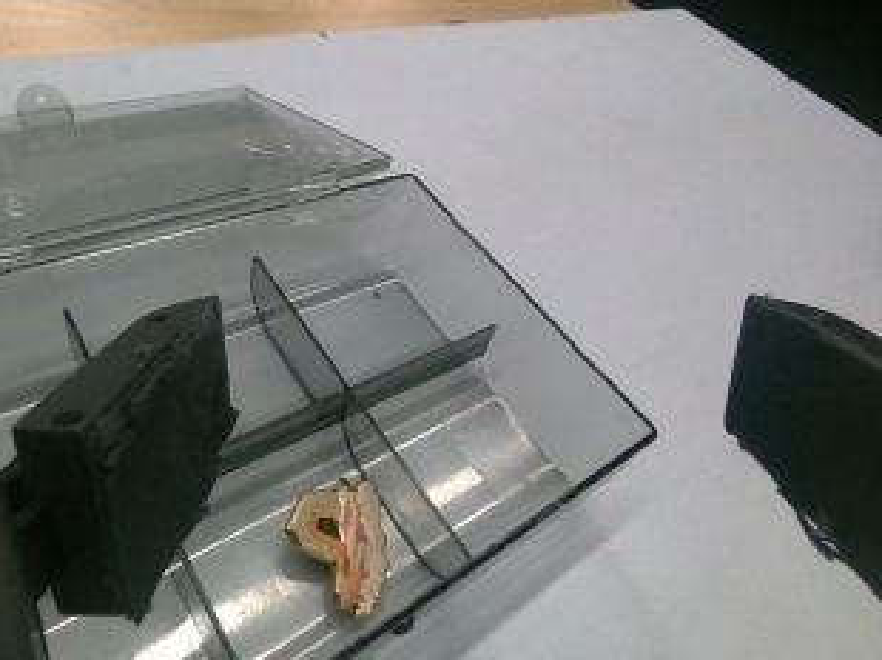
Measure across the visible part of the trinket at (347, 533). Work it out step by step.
Real size ≈ 3.1 cm
Edge pixels: (316, 490), (383, 583)
Size in pixels = √((383 - 316)² + (583 - 490)²) = 115 px
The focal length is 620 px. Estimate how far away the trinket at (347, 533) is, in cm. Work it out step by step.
Distance from the camera = focal length · real size / size in pixels = 620 · 3.1 / 115 = 16.7 cm
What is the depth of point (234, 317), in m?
0.216
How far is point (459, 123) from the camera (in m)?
0.346
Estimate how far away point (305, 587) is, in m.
0.164
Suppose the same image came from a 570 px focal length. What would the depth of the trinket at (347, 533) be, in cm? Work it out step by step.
Distance from the camera = focal length · real size / size in pixels = 570 · 3.1 / 115 = 15.4 cm
